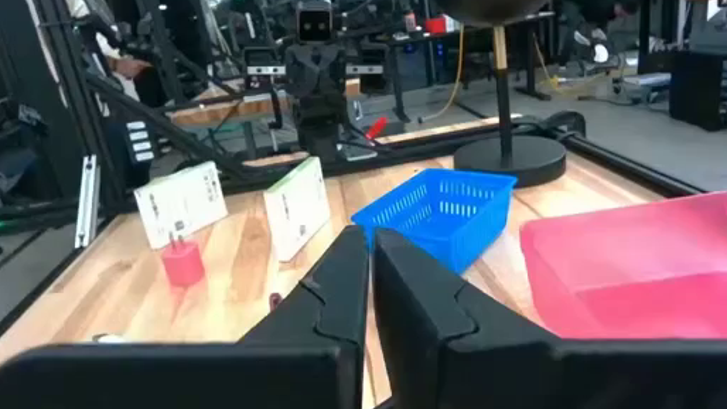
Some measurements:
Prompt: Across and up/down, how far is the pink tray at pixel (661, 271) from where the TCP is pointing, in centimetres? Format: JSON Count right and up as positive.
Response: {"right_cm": 26.0, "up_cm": -15.3}

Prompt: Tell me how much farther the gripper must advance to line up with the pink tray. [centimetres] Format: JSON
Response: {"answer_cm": 22.9}

